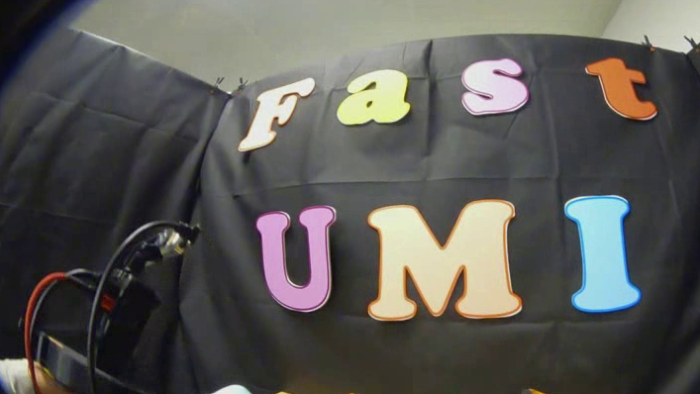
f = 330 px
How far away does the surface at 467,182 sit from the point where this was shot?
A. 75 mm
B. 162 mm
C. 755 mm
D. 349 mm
C
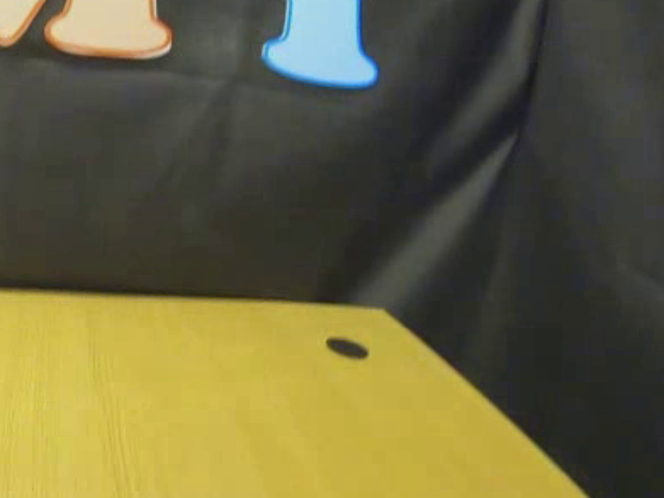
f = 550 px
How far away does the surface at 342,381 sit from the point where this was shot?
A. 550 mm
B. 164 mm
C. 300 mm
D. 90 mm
A
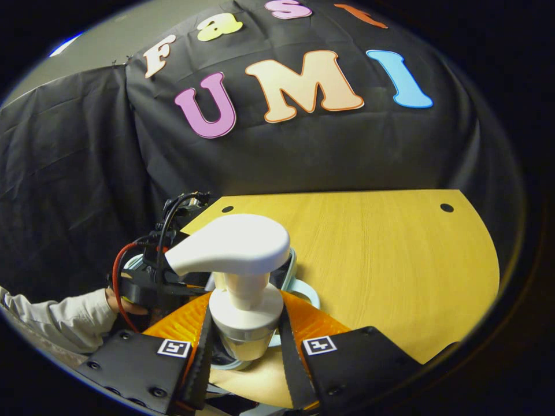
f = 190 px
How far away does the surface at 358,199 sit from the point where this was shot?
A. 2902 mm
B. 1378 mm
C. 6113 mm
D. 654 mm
D
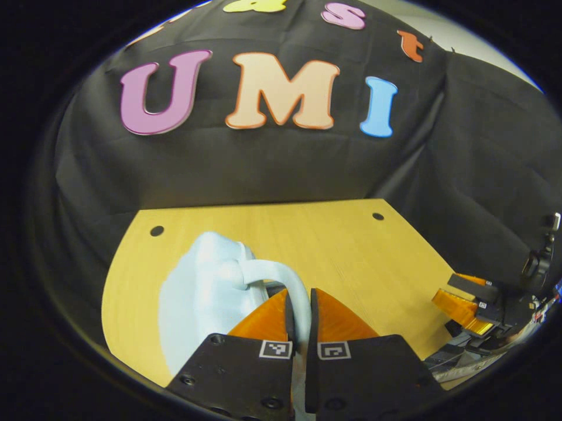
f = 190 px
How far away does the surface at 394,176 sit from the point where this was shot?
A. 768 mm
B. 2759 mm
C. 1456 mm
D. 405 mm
A
